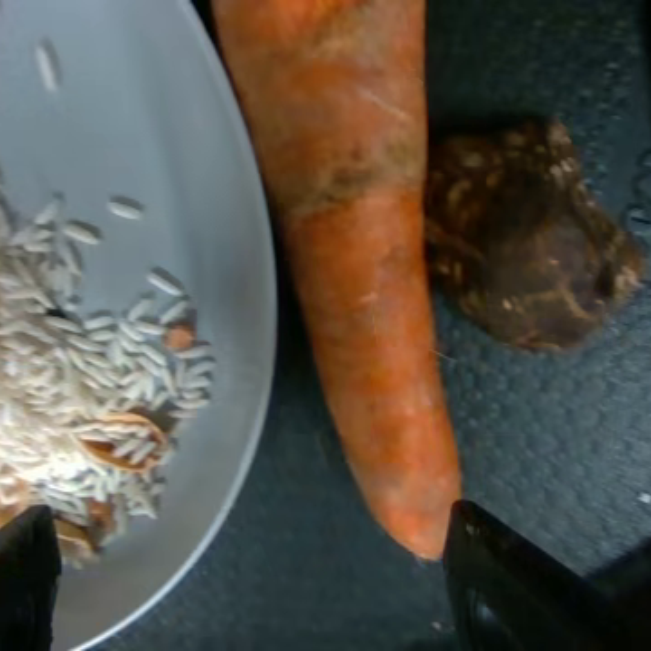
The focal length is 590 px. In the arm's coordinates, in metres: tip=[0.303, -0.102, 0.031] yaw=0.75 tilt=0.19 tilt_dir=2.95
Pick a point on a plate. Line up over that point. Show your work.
Plate: pixel (132, 134)
Going straight down, the gripper lands at: (272, 428)
Offset right in the image ≈ -0.028 m
Offset up in the image ≈ 0.061 m
Image right, in the arm's axes = (cos(yaw), sin(yaw)) = (cos(0.75), sin(0.75)) = (0.732, 0.682)
Image up, in the arm's axes = (-sin(yaw), cos(yaw)) = (-0.682, 0.732)
Move = offset right × image right + offset up × image up = -0.028 × (0.732, 0.682) + 0.061 × (-0.682, 0.732) = (-0.062, 0.026) m
Goal = tip + move = (0.303, -0.102) + (-0.062, 0.026) = (0.241, -0.076) m
Distance to move = √((-0.062)² + 0.026²) = 0.067 m
Lined up already (within 0.02 m)? 0.067 ≥ 0.02, so no
